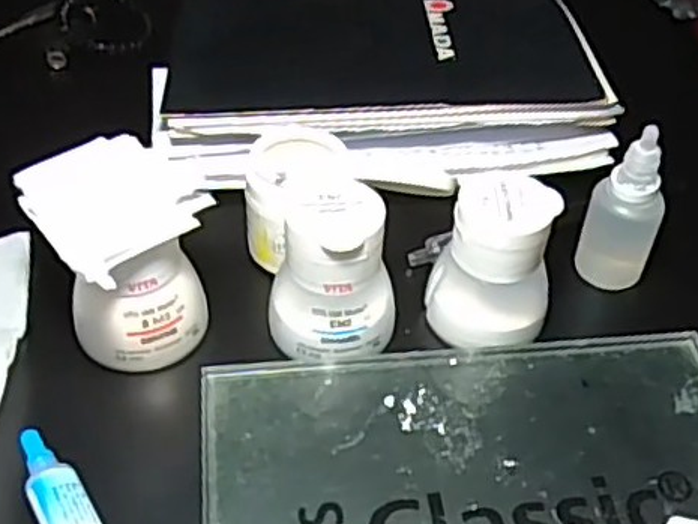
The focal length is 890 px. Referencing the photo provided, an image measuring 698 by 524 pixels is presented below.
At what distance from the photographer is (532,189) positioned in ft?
1.11

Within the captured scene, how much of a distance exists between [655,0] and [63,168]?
1.310 feet

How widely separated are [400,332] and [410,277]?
3.6 centimetres

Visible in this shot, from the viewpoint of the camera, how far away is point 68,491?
11.52 inches

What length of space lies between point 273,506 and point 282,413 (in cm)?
3.9

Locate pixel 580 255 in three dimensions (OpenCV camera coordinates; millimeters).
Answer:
(104, -3, 395)

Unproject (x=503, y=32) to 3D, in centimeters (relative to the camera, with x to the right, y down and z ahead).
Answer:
(8.1, -12.0, 46.8)

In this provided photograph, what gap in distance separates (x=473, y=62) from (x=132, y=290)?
0.21 meters

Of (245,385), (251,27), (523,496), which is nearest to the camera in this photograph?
(523,496)

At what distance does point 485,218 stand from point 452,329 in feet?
0.18

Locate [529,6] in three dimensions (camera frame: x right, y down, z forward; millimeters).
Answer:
(100, -141, 497)

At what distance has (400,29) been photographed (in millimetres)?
471

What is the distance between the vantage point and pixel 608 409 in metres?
0.34

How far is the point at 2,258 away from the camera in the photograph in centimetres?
38.9

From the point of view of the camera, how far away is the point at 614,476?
315 millimetres

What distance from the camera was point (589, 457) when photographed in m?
0.32

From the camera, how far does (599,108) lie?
1.374 feet

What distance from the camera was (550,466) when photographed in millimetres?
314

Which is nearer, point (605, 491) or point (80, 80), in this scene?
point (605, 491)

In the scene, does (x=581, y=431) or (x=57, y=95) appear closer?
(x=581, y=431)

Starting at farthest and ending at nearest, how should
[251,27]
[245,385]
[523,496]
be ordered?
[251,27] > [245,385] > [523,496]

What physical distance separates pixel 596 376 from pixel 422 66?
18.1cm
